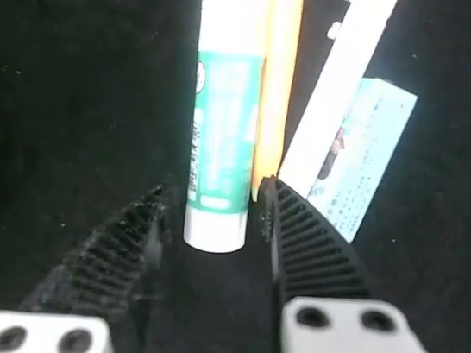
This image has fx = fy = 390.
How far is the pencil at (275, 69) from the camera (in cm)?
13.0
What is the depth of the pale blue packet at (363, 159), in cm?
13.2
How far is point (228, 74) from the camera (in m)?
0.12
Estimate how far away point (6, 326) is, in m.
0.07
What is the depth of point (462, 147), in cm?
14.0
